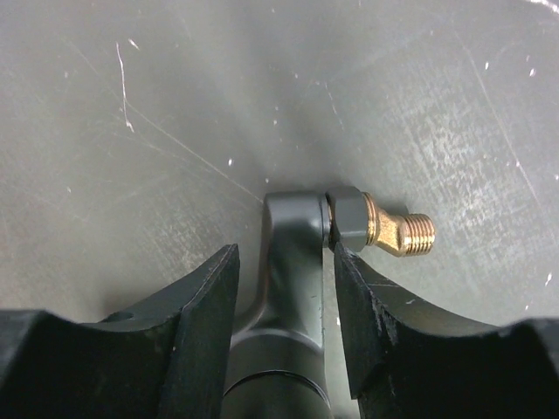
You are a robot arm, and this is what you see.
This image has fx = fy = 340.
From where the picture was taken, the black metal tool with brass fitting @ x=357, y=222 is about 14 centimetres away.
